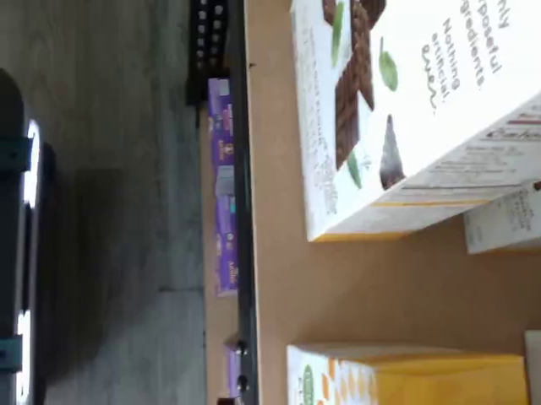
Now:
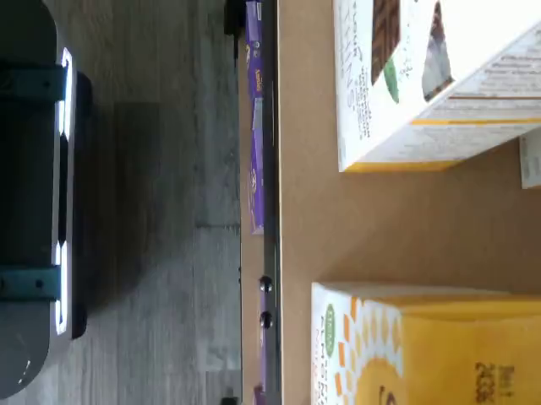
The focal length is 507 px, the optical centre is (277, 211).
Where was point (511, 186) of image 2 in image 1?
[460, 252]
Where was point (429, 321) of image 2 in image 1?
[398, 376]
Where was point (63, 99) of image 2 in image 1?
[29, 169]
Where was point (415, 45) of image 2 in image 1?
[372, 145]
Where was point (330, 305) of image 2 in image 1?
[307, 366]
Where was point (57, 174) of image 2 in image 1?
[22, 243]
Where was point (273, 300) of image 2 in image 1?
[250, 365]
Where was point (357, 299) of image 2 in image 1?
[335, 360]
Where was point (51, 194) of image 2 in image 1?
[15, 264]
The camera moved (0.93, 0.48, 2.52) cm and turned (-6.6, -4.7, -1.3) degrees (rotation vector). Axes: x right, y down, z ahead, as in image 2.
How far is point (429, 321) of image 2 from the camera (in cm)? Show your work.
Match in image 1: (398, 376)
Lens distortion: small
Corrected for the turn = (398, 376) rotated by (6.6, 4.7, 1.3) degrees = (435, 320)
Parallax in x = 435 - 429 = 6 px, too small to triangulate
Estimated depth ≈ 11.3 cm
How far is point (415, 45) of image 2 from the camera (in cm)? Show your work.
Match in image 1: (372, 145)
Lens distortion: small
Corrected for the turn = (372, 145) rotated by (6.6, 4.7, 1.3) degrees = (421, 85)
Parallax in y = 85 - 45 = 40 px
Pixels from centre = 85 - 211 = -126 px
Depth = (focal length × move down - pixels from centre × move ahead) / parallax = (507 × 0.48 - (-126) × 2.52) / 40 = (243.36 - (-317.52)) / 40 = 560.88 / 40 = 14.0 cm
